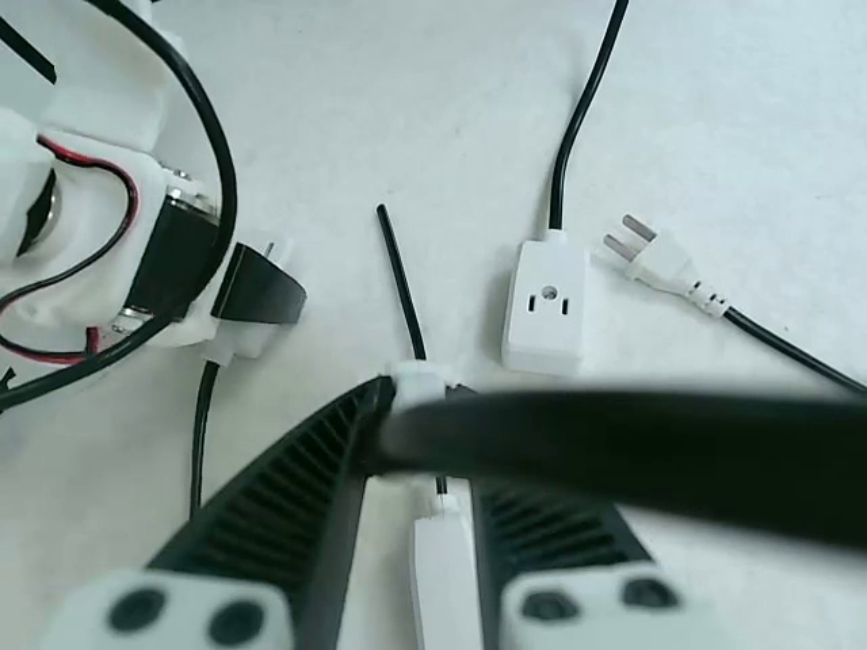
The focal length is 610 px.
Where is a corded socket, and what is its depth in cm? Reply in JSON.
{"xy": [547, 305], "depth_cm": 21.9}
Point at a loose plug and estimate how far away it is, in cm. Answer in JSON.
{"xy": [653, 260], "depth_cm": 22.4}
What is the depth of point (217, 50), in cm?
33.1
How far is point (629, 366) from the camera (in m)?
0.224
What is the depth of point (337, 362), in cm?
23.9
